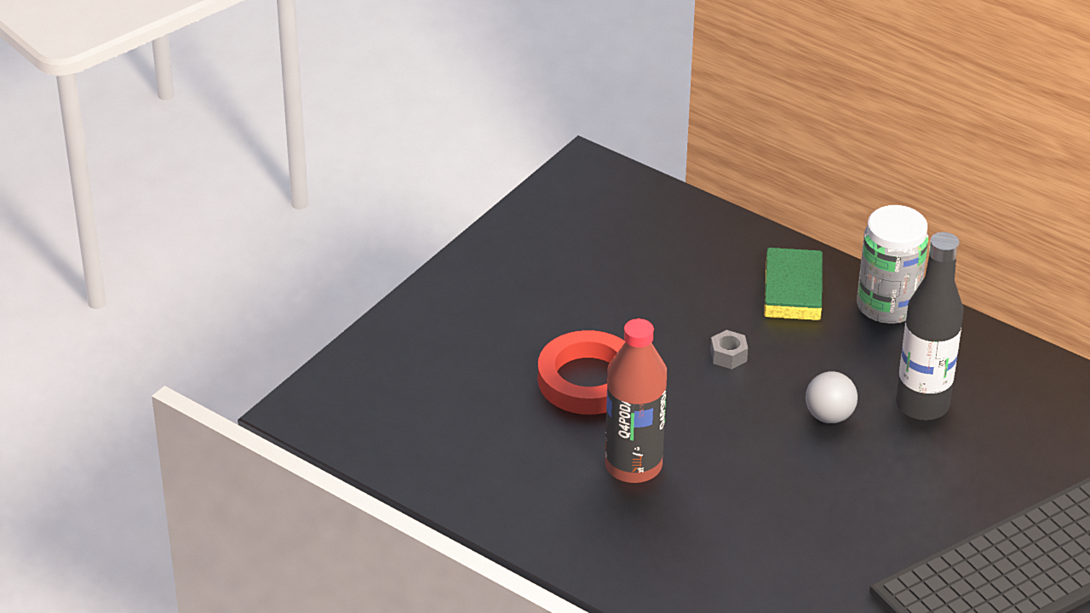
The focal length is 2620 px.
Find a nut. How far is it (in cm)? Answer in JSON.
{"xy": [731, 355], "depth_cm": 294.8}
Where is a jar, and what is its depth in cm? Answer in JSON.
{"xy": [892, 262], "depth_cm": 295.6}
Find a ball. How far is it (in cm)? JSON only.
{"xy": [831, 397], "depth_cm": 285.6}
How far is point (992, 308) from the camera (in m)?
3.416
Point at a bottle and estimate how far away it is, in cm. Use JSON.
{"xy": [932, 335], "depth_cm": 282.0}
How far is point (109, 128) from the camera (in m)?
4.320
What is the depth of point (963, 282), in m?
3.422
